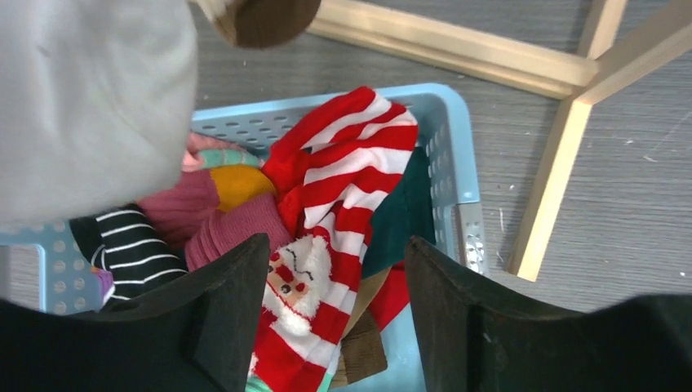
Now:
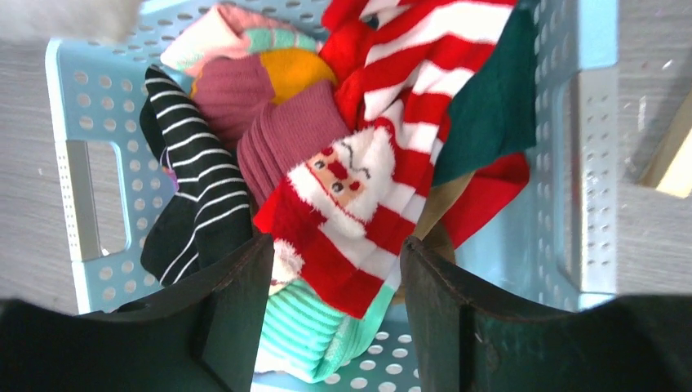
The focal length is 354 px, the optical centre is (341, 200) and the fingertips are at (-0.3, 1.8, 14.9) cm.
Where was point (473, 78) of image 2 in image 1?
[387, 197]
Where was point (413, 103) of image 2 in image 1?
[343, 215]
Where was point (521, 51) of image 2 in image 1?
[419, 175]
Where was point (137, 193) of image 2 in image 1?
[59, 294]
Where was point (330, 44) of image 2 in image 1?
[271, 162]
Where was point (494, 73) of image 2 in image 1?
[402, 191]
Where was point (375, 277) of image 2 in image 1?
[320, 366]
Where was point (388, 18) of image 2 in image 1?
[320, 148]
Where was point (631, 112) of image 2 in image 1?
[495, 218]
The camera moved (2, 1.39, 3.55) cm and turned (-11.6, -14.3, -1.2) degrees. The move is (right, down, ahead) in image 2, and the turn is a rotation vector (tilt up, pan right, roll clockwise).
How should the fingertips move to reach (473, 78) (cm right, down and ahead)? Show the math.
Match in image 1: (387, 197)
Lens distortion: small
Without the rotation = (387, 197) rotated by (11.6, 14.3, 1.2) degrees = (485, 123)
Parallax in y = 123 - 78 = 45 px
Pixels from centre = 123 - 200 = -77 px
Depth = (focal length * move down - pixels from centre * move ahead) / parallax = (354 * 1.39 - (-77) * 3.55) / 45 = (492.06 - (-273.35)) / 45 = 765.41 / 45 = 17.0 cm
Right of the camera = (x - centre x) * depth / focal length = (473 - 341) * 17.0 / 354 = 6.3 cm
Down from the camera = (y - centre y) * depth / focal length = (78 - 200) * 17.0 / 354 = -5.9 cm
From the fingertips = (right, down, depth) - fingertips = (6.3, -5.9, 17.0) - (-0.3, 1.8, 14.9) = (6.6, -7.7, 2.1) cm
Between the fingers? no
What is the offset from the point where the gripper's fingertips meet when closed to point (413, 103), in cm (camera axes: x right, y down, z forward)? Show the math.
Match in image 1: (343, 215)
Lens distortion: small
Without the rotation = (343, 215) rotated by (11.6, 14.3, 1.2) degrees = (435, 143)
Parallax in y = 143 - 103 = 40 px
Pixels from centre = 143 - 200 = -57 px
Depth = (focal length * move down - pixels from centre * move ahead) / parallax = (354 * 1.39 - (-57) * 3.55) / 40 = (492.06 - (-202.35)) / 40 = 694.41 / 40 = 17.4 cm
Right of the camera = (x - centre x) * depth / focal length = (413 - 341) * 17.4 / 354 = 3.5 cm
Down from the camera = (y - centre y) * depth / focal length = (103 - 200) * 17.4 / 354 = -4.8 cm
From the fingertips = (right, down, depth) - fingertips = (3.5, -4.8, 17.4) - (-0.3, 1.8, 14.9) = (3.8, -6.6, 2.5) cm
Between the fingers? no
